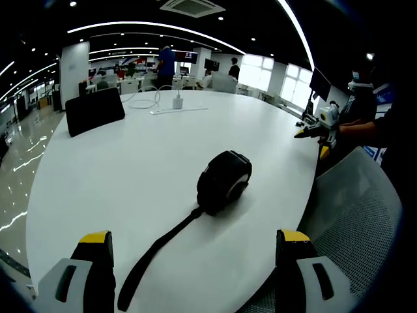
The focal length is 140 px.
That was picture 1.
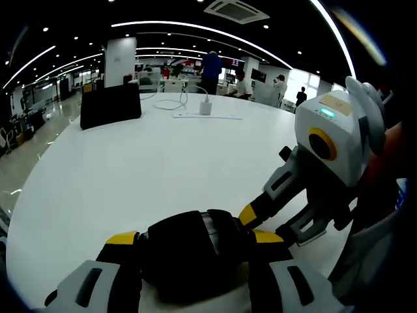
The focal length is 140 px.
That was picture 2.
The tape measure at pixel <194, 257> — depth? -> roughly 6.3 centimeters
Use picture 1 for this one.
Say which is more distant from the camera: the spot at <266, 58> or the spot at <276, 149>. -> the spot at <266, 58>
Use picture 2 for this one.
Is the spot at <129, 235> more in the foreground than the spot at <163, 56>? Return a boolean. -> true
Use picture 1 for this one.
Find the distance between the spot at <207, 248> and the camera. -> roughly 15.9 centimeters
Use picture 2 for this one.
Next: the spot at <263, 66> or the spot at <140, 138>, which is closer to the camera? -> the spot at <140, 138>
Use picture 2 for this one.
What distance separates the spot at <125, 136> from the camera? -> roughly 32.1 centimeters
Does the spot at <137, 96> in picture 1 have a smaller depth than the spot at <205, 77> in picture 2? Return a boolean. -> true
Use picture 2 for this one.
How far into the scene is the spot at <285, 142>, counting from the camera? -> roughly 45.2 centimeters
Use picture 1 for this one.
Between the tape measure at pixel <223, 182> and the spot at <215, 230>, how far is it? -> roughly 7.4 centimeters
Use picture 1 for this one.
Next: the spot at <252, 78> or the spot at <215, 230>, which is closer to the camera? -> the spot at <215, 230>
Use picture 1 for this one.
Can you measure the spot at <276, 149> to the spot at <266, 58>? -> roughly 629.6 centimeters
